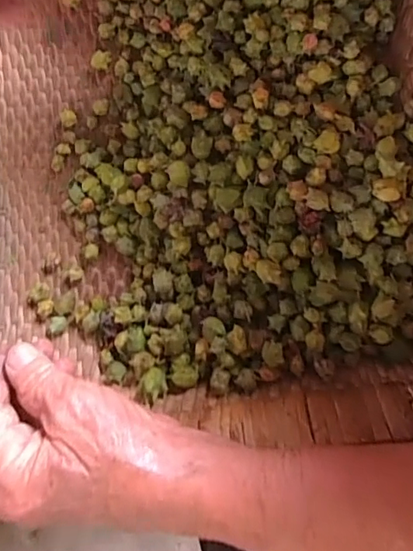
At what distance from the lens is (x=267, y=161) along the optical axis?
304 mm

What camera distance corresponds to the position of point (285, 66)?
0.305 metres

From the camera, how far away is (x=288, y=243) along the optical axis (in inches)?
11.86

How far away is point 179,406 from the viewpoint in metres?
0.335

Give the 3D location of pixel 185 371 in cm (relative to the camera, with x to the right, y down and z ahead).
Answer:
(-1.5, 5.4, 33.9)

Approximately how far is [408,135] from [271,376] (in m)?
0.177

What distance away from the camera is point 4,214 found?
1.236 ft

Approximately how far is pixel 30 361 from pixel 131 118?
19.7 cm

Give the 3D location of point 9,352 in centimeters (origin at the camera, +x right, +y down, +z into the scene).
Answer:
(-11.2, 3.5, 27.5)

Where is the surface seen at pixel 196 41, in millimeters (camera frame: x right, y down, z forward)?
(-8, -186, 315)

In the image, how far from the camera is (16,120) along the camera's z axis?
367 mm

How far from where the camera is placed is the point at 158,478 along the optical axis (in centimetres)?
23.6

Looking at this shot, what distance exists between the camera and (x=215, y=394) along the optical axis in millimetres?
330

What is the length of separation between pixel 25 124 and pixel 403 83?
0.305m

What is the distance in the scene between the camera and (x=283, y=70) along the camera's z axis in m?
0.305
